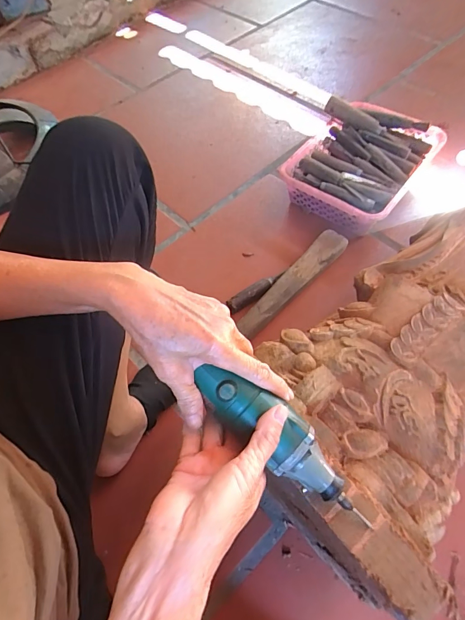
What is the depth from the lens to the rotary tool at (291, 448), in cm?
31.8
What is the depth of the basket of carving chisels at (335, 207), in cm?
79.8
